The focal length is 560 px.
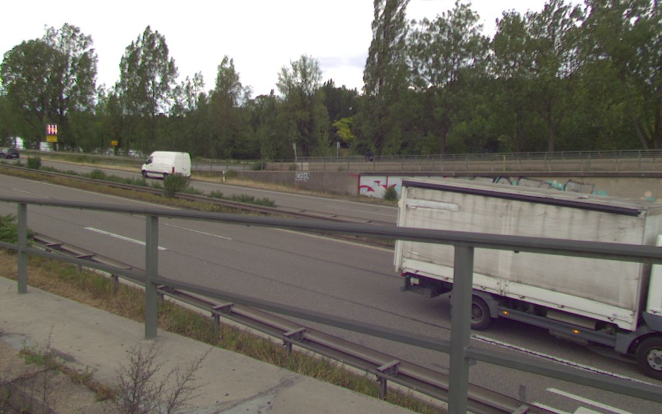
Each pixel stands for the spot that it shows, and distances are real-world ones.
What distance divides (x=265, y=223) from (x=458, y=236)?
1545 centimetres

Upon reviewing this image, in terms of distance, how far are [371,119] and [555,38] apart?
20.6m

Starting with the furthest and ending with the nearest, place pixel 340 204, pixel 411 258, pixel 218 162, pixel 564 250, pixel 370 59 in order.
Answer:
pixel 218 162
pixel 370 59
pixel 340 204
pixel 411 258
pixel 564 250

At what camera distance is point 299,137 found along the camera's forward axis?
63549 mm

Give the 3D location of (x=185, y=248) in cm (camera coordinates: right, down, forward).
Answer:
(-535, 146, 2060)

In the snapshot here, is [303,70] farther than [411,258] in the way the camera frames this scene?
Yes

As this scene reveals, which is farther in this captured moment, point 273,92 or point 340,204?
point 273,92

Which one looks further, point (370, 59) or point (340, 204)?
point (370, 59)

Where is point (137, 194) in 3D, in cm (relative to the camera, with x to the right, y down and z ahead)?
(-1218, -75, 3488)

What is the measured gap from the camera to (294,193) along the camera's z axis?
44.2 m

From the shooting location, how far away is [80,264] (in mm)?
14887

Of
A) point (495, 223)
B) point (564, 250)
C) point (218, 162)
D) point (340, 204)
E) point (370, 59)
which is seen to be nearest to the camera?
point (564, 250)

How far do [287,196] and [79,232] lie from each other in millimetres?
20710

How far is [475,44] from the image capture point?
4375 centimetres

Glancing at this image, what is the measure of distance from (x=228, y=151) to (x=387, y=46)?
2835 cm

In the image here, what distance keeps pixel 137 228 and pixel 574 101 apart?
28.3m

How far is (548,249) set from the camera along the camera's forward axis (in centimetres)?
1153

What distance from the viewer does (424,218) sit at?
1334cm

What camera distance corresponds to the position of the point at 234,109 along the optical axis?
72741 millimetres

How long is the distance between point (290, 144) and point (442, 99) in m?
30.2

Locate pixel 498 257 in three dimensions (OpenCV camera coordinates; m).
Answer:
(3.59, 1.05, 12.21)

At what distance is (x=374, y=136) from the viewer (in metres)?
56.5

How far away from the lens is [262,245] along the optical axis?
22075 mm
